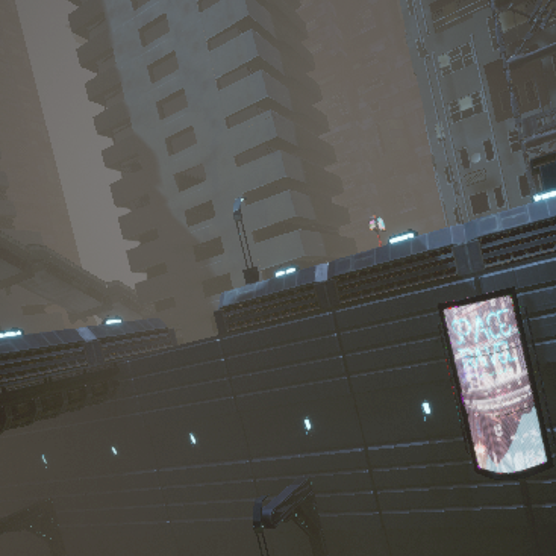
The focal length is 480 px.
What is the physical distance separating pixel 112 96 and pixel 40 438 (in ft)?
98.3

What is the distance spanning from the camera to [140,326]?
28.5m

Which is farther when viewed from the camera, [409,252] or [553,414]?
[409,252]

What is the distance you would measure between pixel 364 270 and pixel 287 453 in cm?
933

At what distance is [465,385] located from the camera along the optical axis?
58.4 ft

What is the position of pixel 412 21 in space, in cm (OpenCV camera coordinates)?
(965, -1767, 3567)

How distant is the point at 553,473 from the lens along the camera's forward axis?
632 inches

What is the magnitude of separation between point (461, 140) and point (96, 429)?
28.1 m

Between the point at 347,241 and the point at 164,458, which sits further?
the point at 347,241

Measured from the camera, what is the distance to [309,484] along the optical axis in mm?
20822

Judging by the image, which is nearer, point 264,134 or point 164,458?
point 164,458

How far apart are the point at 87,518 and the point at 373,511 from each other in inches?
708

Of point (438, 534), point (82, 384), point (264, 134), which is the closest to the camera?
point (438, 534)

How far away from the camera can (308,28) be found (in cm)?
6813

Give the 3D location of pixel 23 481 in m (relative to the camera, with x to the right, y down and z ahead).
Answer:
(-16.19, 13.17, 31.46)

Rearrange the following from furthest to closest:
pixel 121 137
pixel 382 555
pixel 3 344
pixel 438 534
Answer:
pixel 121 137 → pixel 3 344 → pixel 382 555 → pixel 438 534

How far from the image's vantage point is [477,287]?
57.3 ft

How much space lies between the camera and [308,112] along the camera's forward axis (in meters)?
44.5

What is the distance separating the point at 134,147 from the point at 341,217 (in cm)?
1884

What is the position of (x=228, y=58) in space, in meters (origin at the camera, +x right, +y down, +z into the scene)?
(-3.50, -16.27, 39.60)

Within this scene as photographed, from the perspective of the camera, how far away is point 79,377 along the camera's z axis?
24231 mm

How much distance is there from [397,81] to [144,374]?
5549 centimetres

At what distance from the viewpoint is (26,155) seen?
79.1 meters
